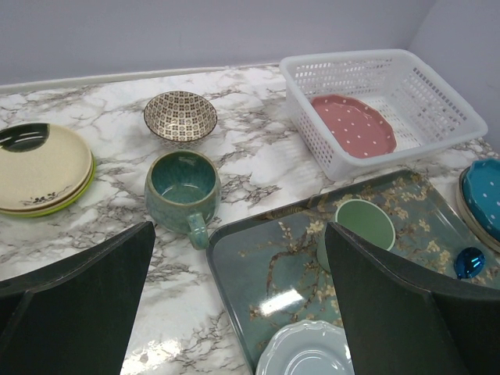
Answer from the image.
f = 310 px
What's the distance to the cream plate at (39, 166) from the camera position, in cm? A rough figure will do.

Looks like 44 cm.

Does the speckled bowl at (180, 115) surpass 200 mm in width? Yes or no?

no

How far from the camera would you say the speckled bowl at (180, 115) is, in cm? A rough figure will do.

55 cm.

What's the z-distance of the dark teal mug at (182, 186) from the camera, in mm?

Close to 474 mm.

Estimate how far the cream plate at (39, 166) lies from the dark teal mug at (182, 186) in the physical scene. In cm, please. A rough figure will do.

I'd say 21 cm.

